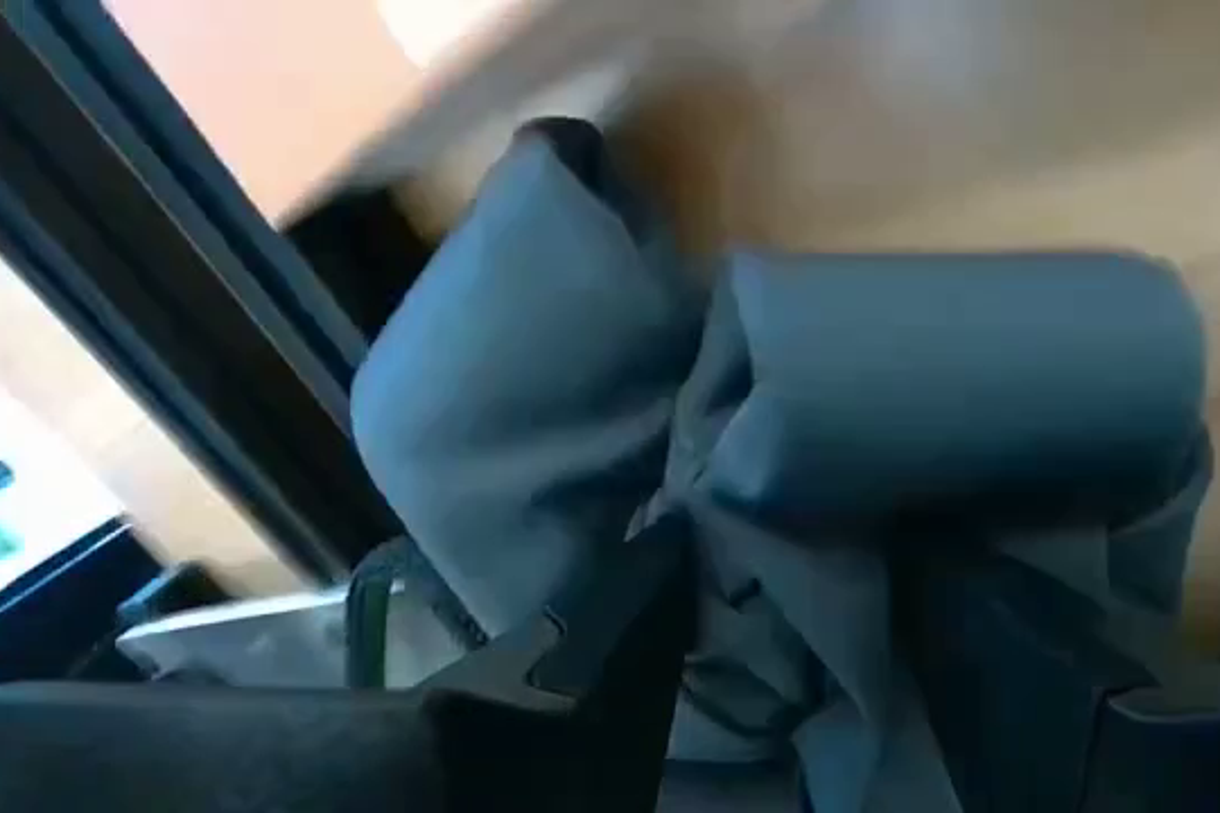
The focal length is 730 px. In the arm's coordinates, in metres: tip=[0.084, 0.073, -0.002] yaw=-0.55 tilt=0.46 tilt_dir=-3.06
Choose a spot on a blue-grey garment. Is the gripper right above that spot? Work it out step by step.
Blue-grey garment: at (950, 396)
Where the gripper would land: (785, 541)
Offset right in the image ≈ 0.019 m
Offset up in the image ≈ 0.035 m
Image right, in the arm's axes = (cos(yaw), sin(yaw)) = (cos(-0.55), sin(-0.55)) = (0.853, -0.523)
Image up, in the arm's axes = (-sin(yaw), cos(yaw)) = (0.523, 0.853)
Move = offset right · image right + offset up · image up = 0.019 · (0.853, -0.523) + 0.035 · (0.523, 0.853) = (0.035, 0.020) m
Target = tip + move = (0.084, 0.073) + (0.035, 0.020) = (0.119, 0.093) m
Distance to move = √(0.035² + 0.020²) = 0.040 m
Lined up (within 0.02 m)? 0.040 ≥ 0.02, so no
